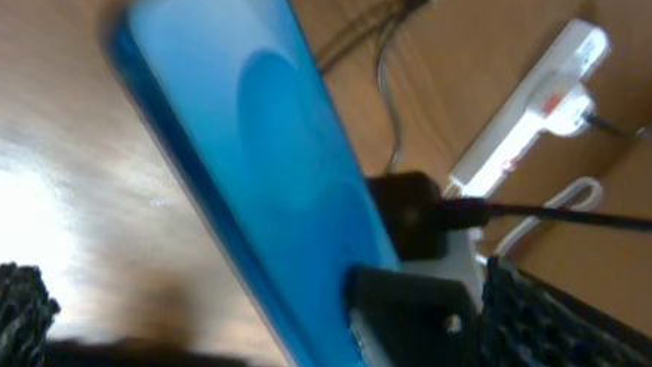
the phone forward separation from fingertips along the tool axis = 3.2 cm
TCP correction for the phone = 1.3 cm to the left and 4.0 cm up
